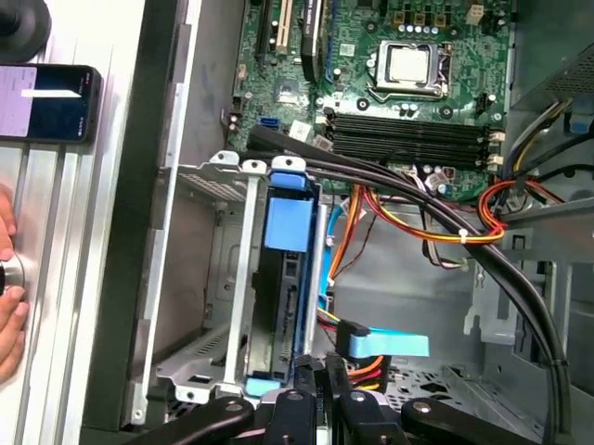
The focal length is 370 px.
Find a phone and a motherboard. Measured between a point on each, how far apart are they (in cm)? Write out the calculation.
Phone: at (48, 101), depth ~ 35.8 cm
Motherboard: at (393, 82), depth ~ 32.7 cm
Difference in the image plane ~ 33.1 cm
Depth difference = 35.8 - 32.7 = 3.1 cm
Distance = sqrt(difference in the image plane**2 + depth difference**2) = sqrt(33.1**2 + 3.1**2) = 33.2 cm
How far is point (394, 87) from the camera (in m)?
0.327
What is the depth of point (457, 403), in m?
0.250
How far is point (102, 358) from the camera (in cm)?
17.2
